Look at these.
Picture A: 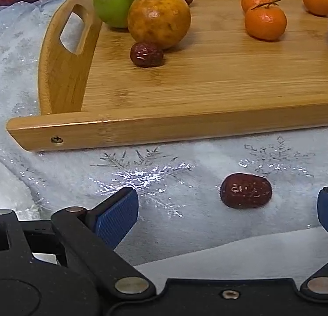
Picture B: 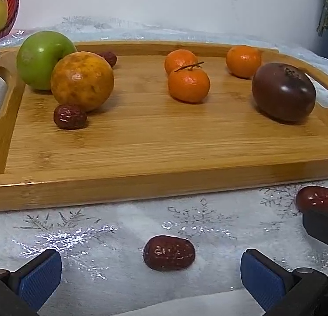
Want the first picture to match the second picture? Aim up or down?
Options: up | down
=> up
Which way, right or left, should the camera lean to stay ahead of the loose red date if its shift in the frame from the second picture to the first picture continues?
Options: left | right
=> right
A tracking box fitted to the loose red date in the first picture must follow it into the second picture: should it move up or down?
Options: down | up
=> down
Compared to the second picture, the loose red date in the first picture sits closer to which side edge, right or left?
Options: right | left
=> right
